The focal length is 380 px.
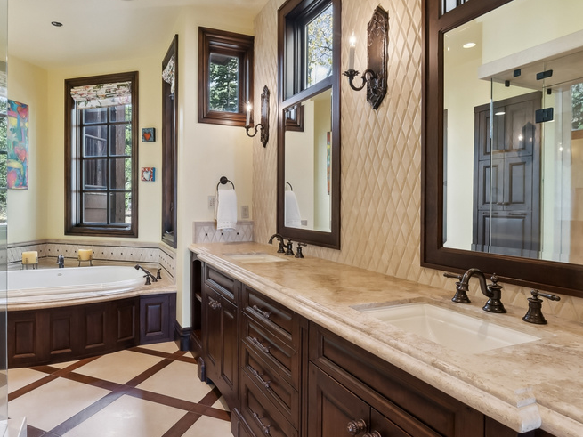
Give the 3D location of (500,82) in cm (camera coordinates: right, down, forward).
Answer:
(72, -48, 142)

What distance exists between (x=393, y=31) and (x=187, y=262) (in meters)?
2.33

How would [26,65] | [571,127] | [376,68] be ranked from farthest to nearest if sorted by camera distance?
[26,65] > [376,68] > [571,127]

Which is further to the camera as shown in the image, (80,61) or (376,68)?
(80,61)

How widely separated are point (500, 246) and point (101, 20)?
11.7 ft

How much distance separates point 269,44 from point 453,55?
1845 mm

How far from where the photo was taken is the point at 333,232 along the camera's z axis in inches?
90.8

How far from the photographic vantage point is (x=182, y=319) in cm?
333

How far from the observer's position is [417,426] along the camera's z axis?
0.95 meters

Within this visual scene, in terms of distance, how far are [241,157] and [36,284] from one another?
8.20ft

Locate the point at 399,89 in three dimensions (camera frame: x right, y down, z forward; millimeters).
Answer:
(477, -592, 1797)

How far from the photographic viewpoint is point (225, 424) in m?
2.27

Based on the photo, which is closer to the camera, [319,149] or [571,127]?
[571,127]

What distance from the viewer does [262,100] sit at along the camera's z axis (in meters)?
3.13

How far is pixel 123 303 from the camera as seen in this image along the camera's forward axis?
3.22m

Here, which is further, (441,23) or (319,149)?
(319,149)

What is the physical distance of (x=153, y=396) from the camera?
251 cm

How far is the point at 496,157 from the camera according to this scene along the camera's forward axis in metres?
1.42

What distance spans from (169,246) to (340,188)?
2185mm

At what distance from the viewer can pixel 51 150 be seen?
431 centimetres

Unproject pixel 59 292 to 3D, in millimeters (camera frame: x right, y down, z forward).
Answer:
(-1915, 607, 2966)

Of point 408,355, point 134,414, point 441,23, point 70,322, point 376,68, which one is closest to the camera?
point 408,355

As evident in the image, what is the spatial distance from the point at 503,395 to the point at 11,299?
11.0 feet
